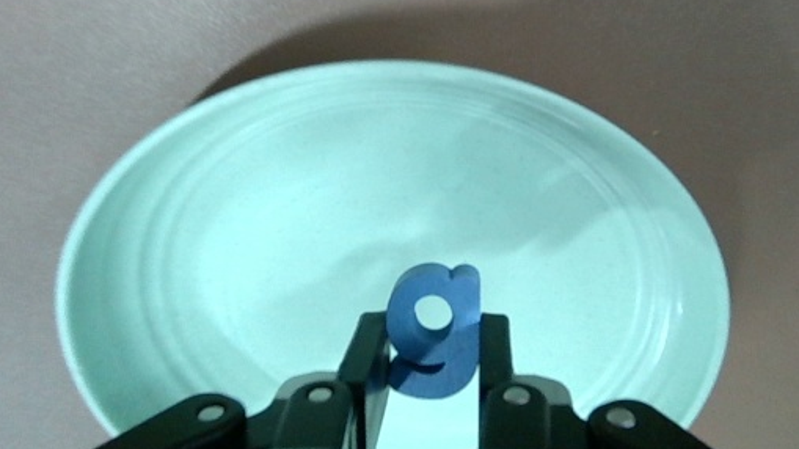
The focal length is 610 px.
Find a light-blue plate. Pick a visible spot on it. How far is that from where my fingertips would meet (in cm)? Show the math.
Where the fingertips would meet: pixel (433, 367), depth: about 16.4 cm
Light-blue plate: pixel (226, 256), depth: about 19.1 cm
Forward = object depth - fingertip depth = 19.1 - 16.4 = 2.7 cm
Right of the fingertips: about -6.7 cm
Down from the fingertips: about -2.4 cm
Total distance = sqrt(forward^2 + right^2 + down^2) = sqrt(2.7^2 + (-6.7)^2 + (-2.4)^2) = 7.6 cm
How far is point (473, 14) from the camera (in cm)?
16.4
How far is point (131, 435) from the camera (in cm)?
10.3
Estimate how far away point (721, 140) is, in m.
0.184
